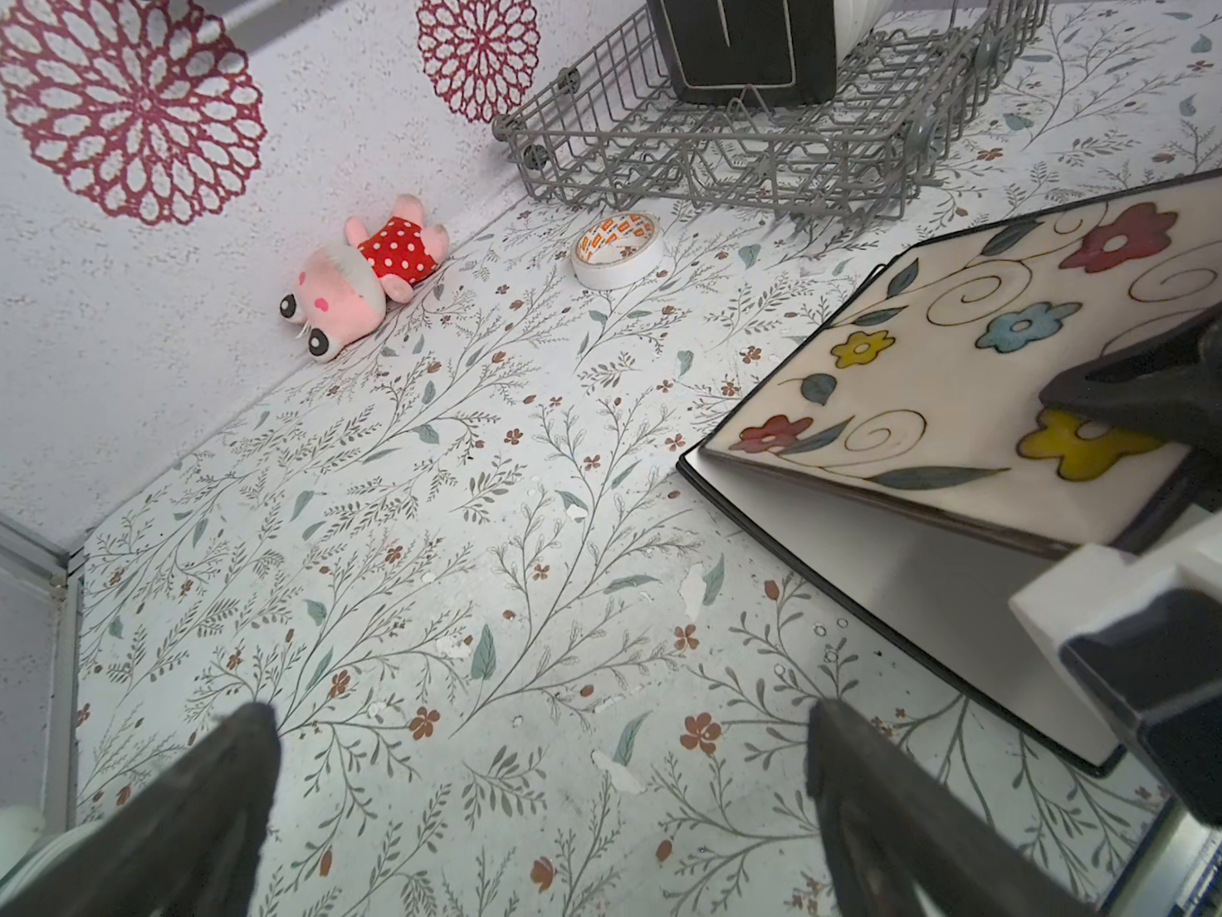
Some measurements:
Can I get the width of the tape roll? Answer in inches. No need to be exact.
Approx. 4 inches.

Using depth, how far is the tape roll at pixel 622,247 from the dish rack at pixel 743,171? Answer in inches. No need to be exact.
Approx. 6 inches.

checking depth order, the dish rack or the cream flowered plate nearer the camera?
The cream flowered plate.

